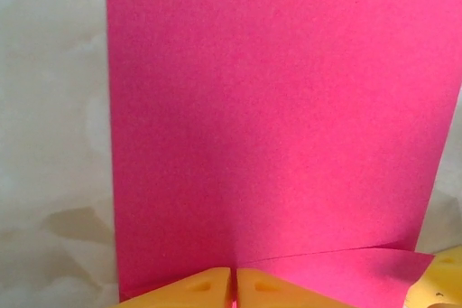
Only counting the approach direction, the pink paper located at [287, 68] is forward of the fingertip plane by 0.5 inches.
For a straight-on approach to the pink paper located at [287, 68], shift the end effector 0.5 inches right and 2.1 inches up.
